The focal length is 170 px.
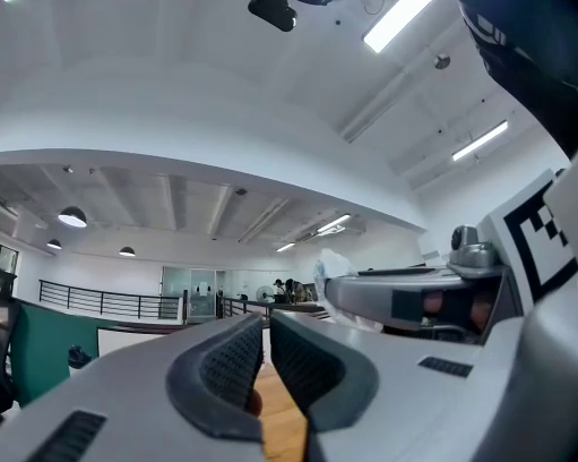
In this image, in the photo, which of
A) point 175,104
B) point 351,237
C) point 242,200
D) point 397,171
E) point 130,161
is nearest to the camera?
point 130,161

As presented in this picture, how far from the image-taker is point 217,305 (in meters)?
5.494

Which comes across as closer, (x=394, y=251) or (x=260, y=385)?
(x=260, y=385)

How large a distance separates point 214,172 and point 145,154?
1.817 ft

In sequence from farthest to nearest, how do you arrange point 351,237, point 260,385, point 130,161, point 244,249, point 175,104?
point 244,249 > point 351,237 > point 175,104 > point 130,161 > point 260,385

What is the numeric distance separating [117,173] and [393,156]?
5.843 m

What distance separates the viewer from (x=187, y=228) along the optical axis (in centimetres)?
531.1

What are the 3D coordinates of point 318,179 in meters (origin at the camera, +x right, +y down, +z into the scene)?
(0.322, -0.551, 1.802)

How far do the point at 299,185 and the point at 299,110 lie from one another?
4.663ft

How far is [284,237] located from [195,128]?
16.557ft

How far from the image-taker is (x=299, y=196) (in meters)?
1.771

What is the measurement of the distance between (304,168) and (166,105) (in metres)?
1.507

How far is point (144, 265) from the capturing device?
177.01 inches

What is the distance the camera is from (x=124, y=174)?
2.593 metres

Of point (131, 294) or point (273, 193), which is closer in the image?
point (273, 193)

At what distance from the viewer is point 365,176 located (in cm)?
249.9

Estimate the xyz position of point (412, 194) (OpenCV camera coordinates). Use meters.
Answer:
(2.918, -0.851, 3.632)

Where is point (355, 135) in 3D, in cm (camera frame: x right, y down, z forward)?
(110.2, -151.9, 250.2)

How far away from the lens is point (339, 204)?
6.670 ft

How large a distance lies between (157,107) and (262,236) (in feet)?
17.441

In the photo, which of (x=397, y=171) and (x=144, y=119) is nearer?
(x=144, y=119)

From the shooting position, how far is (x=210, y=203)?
4248 mm

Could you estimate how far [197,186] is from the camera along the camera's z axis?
350.8cm
